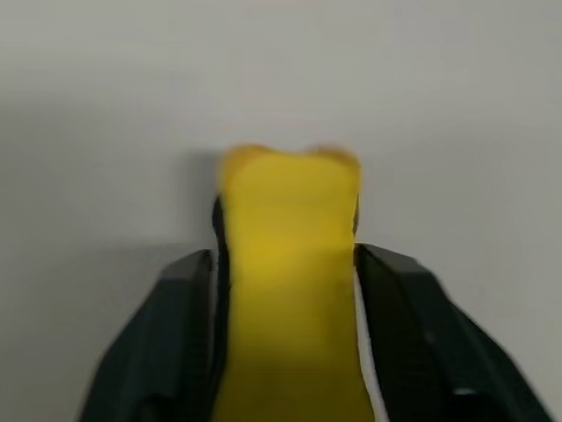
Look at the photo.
distance camera the yellow eraser seen at (x=292, y=317)
=> roughly 93 millimeters
Which is closest to the camera between the spot at (x=448, y=330) and the spot at (x=325, y=165)?
=> the spot at (x=448, y=330)
What distance separates the spot at (x=254, y=178) from the camera?
=> roughly 102 millimeters
How far from the camera would you say the spot at (x=234, y=343) is?
=> roughly 89 millimeters
From this vantage point, how far off is the spot at (x=331, y=161)?
=> roughly 117 millimeters
Where along the depth axis is the spot at (x=258, y=389), counting from the camera?
=> roughly 86 millimeters
If you measured straight from the spot at (x=234, y=343) to the yellow eraser seen at (x=292, y=317) with a ruler, what would you get?
=> roughly 13 millimeters
Distance from the spot at (x=258, y=389) to the spot at (x=331, y=161)?
=> roughly 58 millimeters
